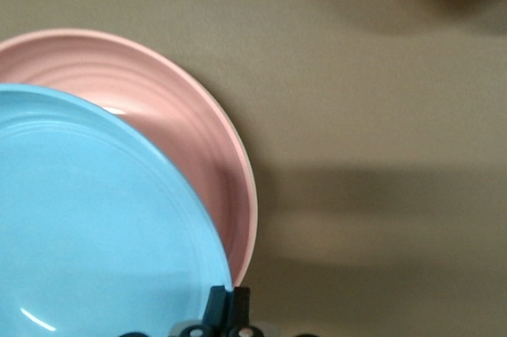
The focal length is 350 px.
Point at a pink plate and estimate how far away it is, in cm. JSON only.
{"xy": [106, 69], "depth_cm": 19.5}
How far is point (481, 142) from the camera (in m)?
0.208
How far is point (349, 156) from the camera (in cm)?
21.6
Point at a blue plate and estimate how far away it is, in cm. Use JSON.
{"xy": [94, 248], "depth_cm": 16.8}
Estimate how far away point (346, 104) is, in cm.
21.0
